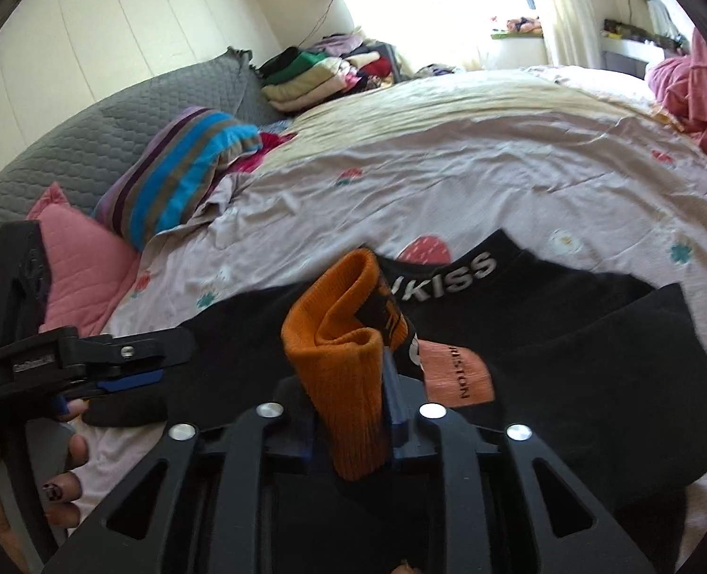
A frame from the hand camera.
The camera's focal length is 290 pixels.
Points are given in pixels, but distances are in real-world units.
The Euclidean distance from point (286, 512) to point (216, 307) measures 23.2 cm.
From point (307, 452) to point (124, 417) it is 33.2 cm.
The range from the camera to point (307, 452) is 6.5 cm.
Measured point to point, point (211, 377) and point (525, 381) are 25.7 cm apart.
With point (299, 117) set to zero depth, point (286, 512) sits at -115.9 cm.
